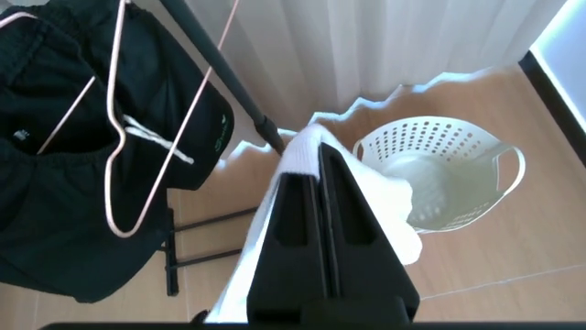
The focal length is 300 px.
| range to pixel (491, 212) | 1.135 m |
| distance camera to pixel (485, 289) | 1.060 m |
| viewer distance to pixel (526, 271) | 1.048 m |
